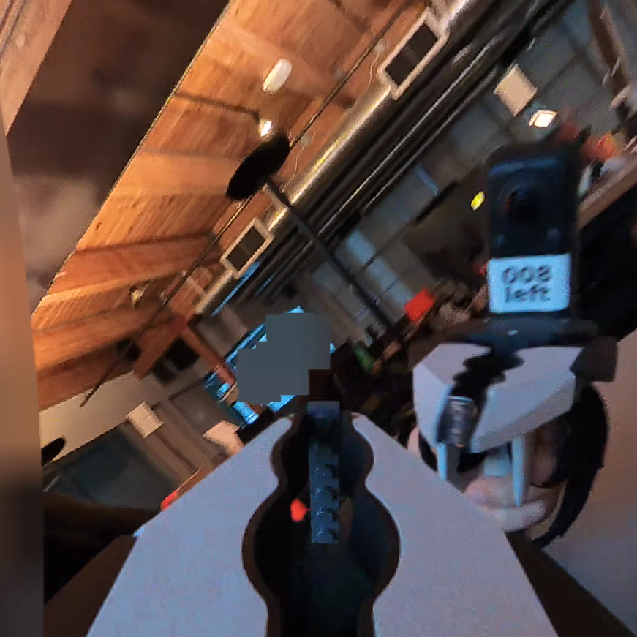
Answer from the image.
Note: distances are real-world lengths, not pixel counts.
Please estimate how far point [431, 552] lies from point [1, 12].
Around 3.84 m.
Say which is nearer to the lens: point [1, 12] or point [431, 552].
Point [431, 552].
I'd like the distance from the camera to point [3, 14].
Around 3.33 m.
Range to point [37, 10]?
Around 3.26 m.
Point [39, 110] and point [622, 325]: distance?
Around 2.99 m.
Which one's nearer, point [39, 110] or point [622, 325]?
Point [622, 325].
